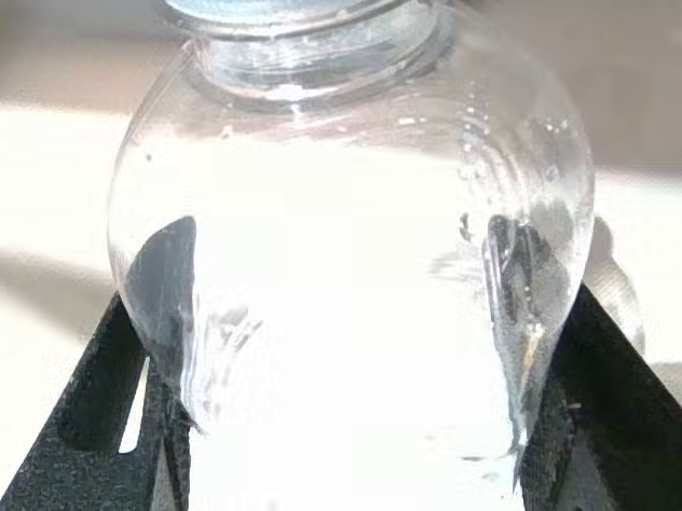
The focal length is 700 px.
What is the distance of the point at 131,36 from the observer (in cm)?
31.6

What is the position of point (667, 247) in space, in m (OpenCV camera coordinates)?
(0.102, -0.002, 0.227)

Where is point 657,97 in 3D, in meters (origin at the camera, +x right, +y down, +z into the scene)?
(0.110, -0.055, 0.252)

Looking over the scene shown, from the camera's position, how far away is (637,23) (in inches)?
10.60

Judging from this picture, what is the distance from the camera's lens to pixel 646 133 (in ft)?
0.81

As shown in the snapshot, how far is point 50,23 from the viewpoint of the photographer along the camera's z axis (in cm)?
32.4

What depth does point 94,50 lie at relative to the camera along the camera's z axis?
33.5cm

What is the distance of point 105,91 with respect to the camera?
0.33 m

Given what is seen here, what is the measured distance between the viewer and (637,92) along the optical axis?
0.26m

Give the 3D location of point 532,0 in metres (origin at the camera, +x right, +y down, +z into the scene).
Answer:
(0.077, -0.103, 0.288)

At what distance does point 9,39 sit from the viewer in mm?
355

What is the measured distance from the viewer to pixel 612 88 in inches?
10.18

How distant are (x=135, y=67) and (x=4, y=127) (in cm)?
7.7
